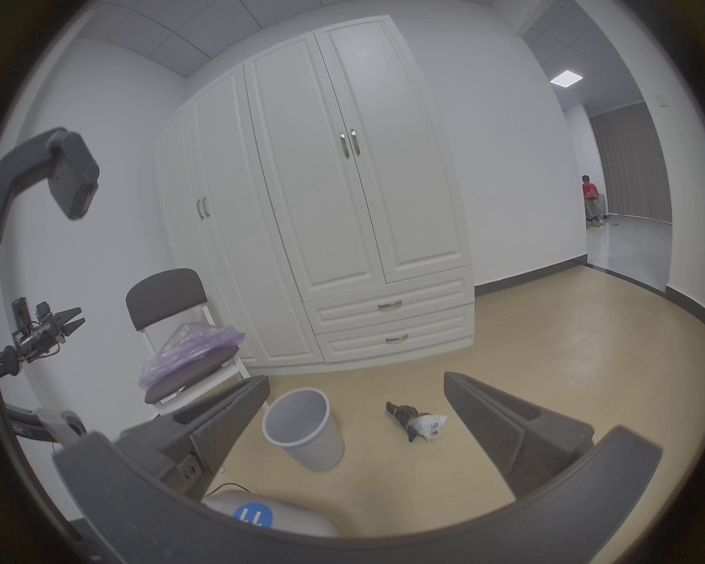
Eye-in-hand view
Operator: Checking: how far is pixel (289, 333) from my camera right now?
Robot: Pixel (289, 333) sits about 95.4 centimeters away.
Operator: Could you estimate how far pixel (297, 125) is from the camera?
Robot: Estimated at 65.0 centimeters.
Operator: If you measured straight from pixel (436, 247) to pixel (242, 192) with a ruler, what would you get?
Robot: It comes to 90.2 centimeters.
Operator: How far is pixel (332, 232) from me, looking through this camera?
Robot: It's 77.9 centimeters away.
